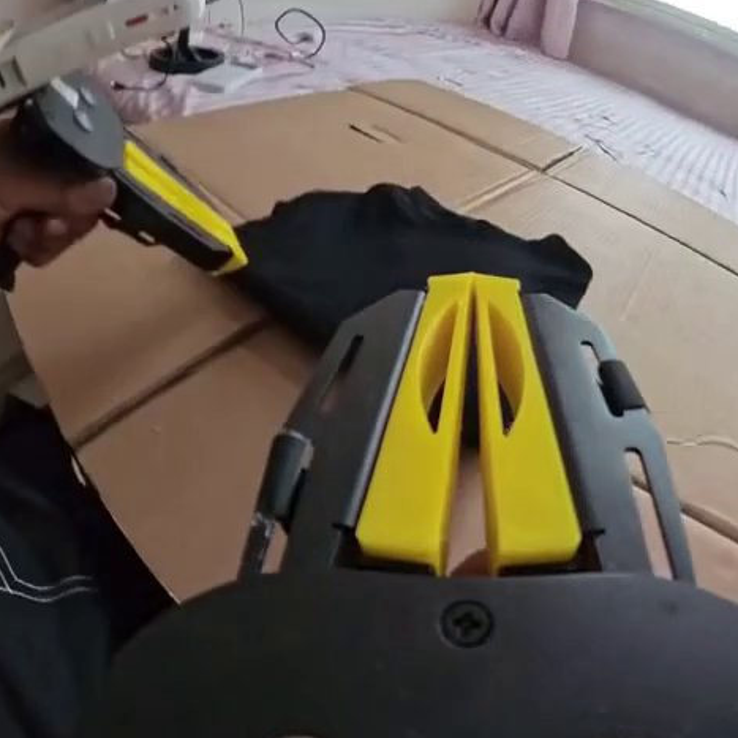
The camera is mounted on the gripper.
What's the camera depth reading for the spot at column 150, row 552?
Answer: Estimated at 24.8 cm.
What's the camera depth reading for the spot at column 571, row 30?
Answer: Estimated at 165.6 cm.
What's the camera depth reading for the spot at column 598, row 427?
Answer: Estimated at 7.2 cm.
What's the camera depth reading for the spot at column 492, row 161?
Answer: Estimated at 66.9 cm.
What's the camera depth reading for the spot at column 136, row 105?
Answer: Estimated at 73.3 cm.
What's the camera depth reading for the spot at column 655, row 161?
Answer: Estimated at 91.6 cm.
